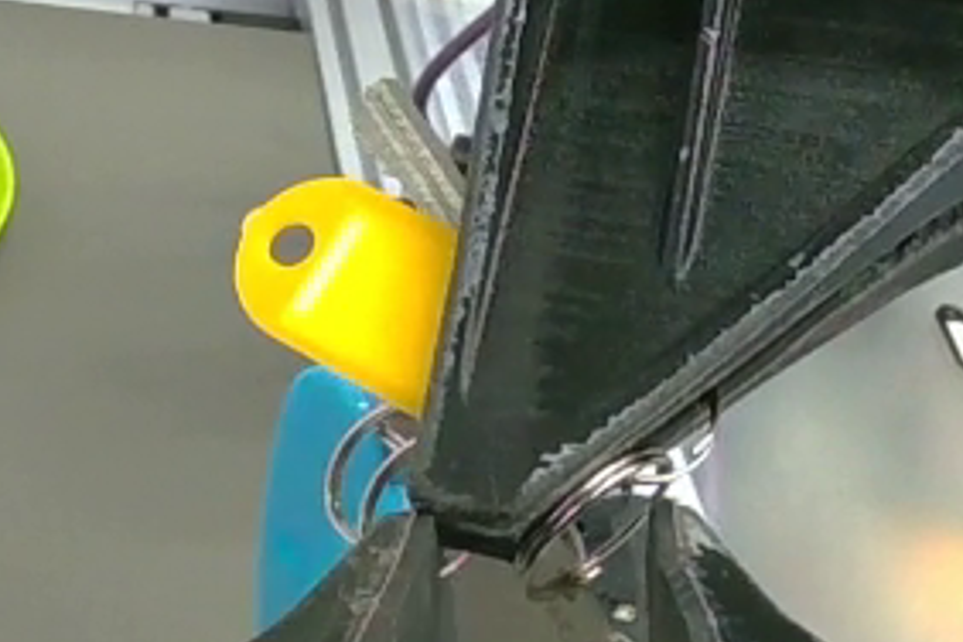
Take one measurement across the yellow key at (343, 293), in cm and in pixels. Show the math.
Physical size ≈ 2.0 cm
Endpoints: (311, 359), (390, 200)
Apparent size = √((390 − 311)² + (359 − 200)²) = 178 px
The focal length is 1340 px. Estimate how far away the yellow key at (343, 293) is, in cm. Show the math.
Distance = focal length × physical size ÷ apparent size = 1340 × 2.0 ÷ 178 = 15.1 cm
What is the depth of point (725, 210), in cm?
14.6
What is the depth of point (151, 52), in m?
0.67
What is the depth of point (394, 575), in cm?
12.0
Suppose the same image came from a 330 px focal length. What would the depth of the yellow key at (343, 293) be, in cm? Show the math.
Distance = focal length × physical size ÷ apparent size = 330 × 2.0 ÷ 178 = 3.7 cm
